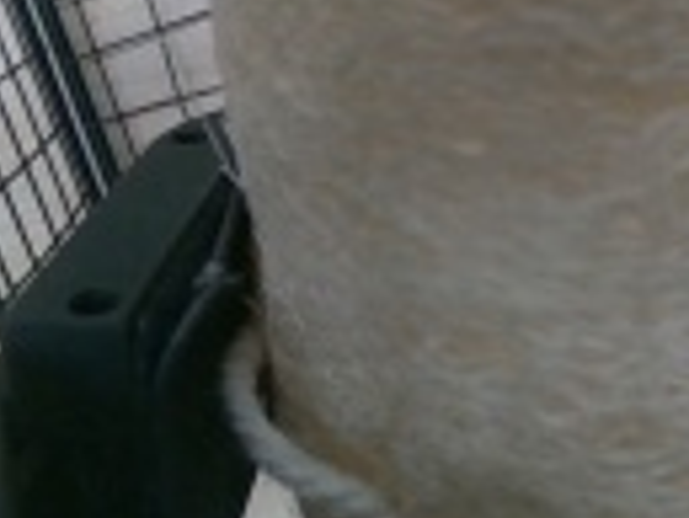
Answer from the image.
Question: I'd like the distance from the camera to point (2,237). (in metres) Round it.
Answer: around 0.24 m

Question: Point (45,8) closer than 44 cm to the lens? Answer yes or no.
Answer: yes

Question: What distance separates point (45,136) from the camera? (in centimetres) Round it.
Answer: around 24 cm

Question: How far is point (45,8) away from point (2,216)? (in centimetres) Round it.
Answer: around 4 cm

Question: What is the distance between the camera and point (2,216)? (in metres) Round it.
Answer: around 0.24 m

